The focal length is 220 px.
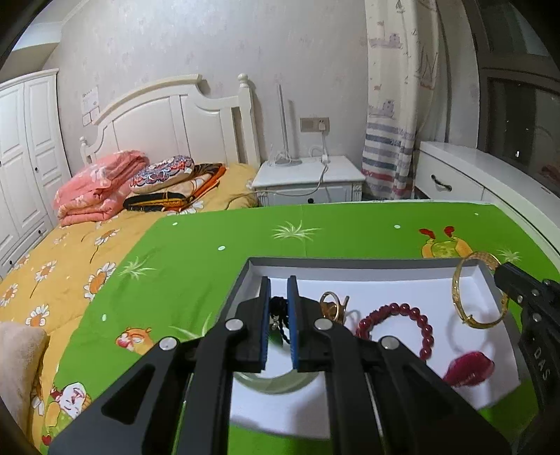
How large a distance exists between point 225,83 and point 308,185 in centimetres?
81.6

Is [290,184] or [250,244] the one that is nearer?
[250,244]

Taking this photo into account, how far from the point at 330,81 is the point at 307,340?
132.9 centimetres

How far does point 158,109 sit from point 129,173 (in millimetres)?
456

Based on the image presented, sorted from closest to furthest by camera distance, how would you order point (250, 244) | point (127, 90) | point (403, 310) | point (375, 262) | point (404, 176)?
point (403, 310), point (375, 262), point (250, 244), point (404, 176), point (127, 90)

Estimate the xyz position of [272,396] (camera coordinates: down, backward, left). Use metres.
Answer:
(0.130, -0.133, 0.005)

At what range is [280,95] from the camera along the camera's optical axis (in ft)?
3.49

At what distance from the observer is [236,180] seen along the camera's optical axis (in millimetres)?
1057

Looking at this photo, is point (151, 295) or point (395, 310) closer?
point (395, 310)

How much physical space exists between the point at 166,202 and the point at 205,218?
600mm

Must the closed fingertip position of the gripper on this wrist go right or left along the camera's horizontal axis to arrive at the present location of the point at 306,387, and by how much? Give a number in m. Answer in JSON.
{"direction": "right", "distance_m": 0.022}

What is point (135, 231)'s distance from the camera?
2.429 ft

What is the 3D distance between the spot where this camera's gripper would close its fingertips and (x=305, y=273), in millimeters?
109

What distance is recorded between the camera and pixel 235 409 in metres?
0.12

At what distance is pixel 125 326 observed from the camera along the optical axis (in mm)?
193

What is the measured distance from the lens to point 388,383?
0.160 feet

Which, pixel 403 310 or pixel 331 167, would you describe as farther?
pixel 331 167

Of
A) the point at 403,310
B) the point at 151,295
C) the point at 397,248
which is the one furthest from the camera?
the point at 397,248

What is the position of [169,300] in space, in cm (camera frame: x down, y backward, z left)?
(8.5, -22.9, 13.3)

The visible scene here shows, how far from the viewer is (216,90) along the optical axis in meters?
1.06

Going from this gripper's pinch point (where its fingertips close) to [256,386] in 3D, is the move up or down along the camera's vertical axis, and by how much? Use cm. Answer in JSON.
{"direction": "down", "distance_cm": 8.2}

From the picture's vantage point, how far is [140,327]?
0.635ft

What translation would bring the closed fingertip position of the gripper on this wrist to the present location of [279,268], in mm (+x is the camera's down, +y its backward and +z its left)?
(7, -107, -1)

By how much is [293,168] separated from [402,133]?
584mm

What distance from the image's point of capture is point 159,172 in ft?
2.97

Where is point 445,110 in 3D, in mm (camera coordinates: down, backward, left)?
(-504, -599, -697)

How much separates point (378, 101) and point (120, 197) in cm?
143.7
